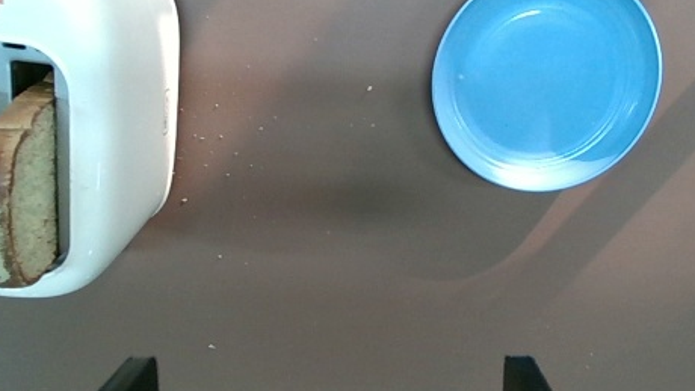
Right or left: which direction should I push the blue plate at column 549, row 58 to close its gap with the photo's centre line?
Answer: Left.
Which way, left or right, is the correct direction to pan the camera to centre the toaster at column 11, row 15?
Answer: Left.
